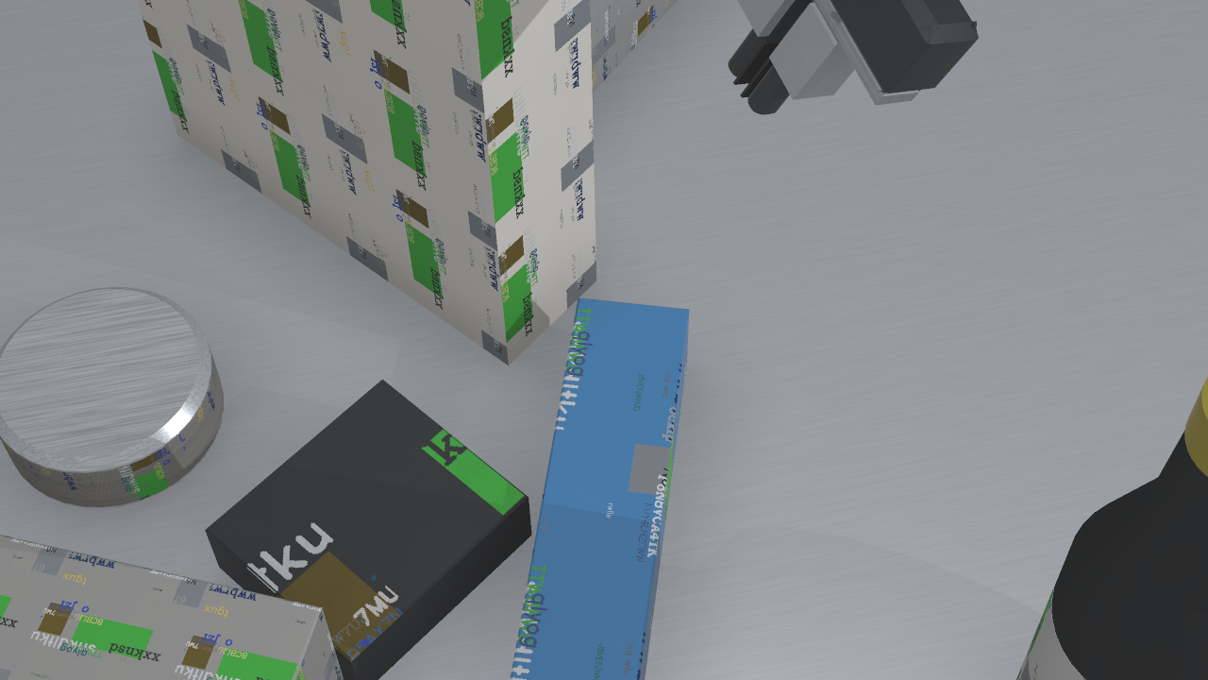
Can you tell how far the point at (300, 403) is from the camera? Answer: ~73.2 centimetres
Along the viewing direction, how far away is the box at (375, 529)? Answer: ~66.5 centimetres
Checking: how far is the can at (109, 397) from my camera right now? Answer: ~69.3 centimetres
